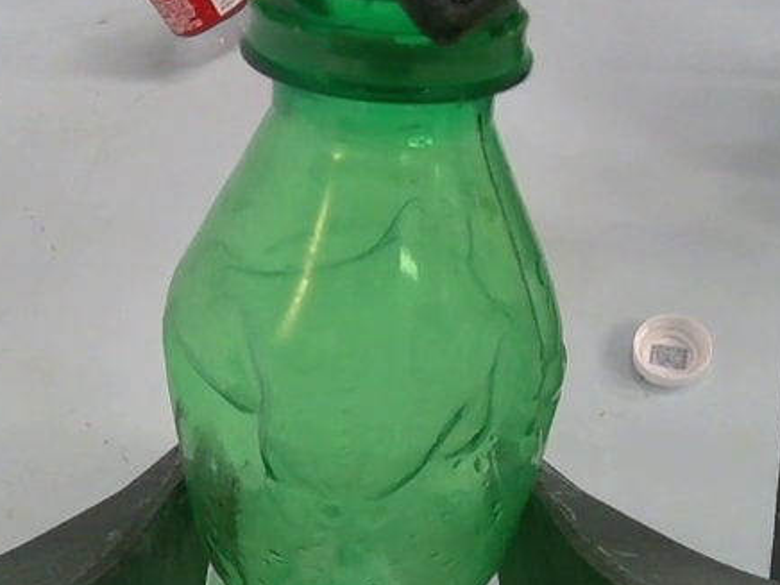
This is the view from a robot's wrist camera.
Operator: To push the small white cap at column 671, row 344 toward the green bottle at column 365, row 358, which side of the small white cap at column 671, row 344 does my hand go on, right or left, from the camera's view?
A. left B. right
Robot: B
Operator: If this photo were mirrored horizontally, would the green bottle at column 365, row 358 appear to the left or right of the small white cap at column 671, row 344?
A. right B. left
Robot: A
